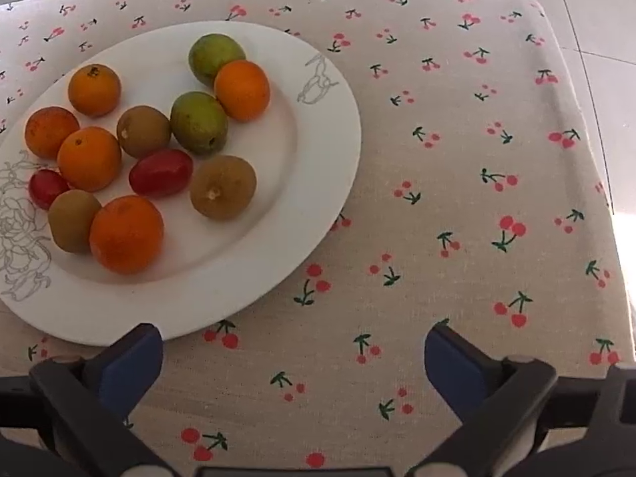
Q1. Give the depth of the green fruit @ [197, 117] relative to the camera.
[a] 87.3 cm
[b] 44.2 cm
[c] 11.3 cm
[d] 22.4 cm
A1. d

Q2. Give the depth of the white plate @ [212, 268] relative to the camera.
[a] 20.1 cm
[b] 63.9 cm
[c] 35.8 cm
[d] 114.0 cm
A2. a

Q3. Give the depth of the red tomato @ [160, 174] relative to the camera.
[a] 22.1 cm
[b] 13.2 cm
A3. a

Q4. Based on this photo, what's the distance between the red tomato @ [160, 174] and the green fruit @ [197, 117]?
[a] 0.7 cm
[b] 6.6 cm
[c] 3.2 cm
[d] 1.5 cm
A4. c

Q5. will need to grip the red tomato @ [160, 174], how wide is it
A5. 2.1 cm

